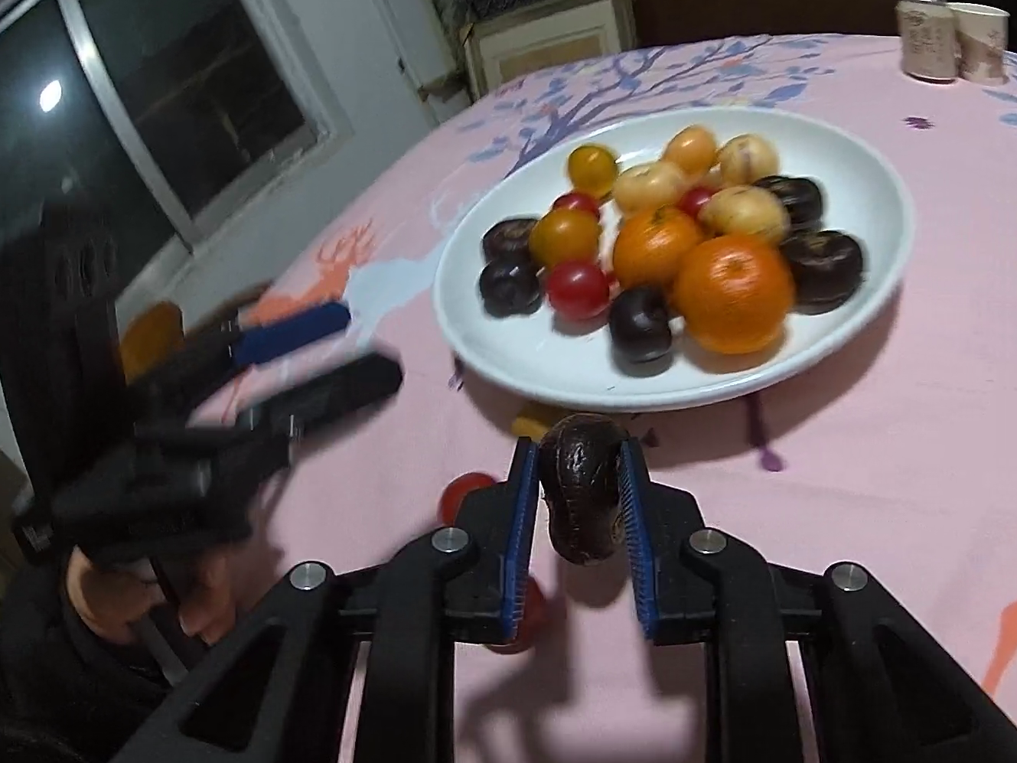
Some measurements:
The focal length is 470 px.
The red cherry tomato at (578, 292) has a width of 0.030 m.
Between the red cherry tomato at (578, 292) and the dark brown fruit at (826, 262), the one that comes first in depth is the dark brown fruit.
The estimated distance from the red cherry tomato at (578, 292) to the dark brown fruit at (826, 262) is 0.110 m.
The camera sees the white plate at a depth of 0.226 m.
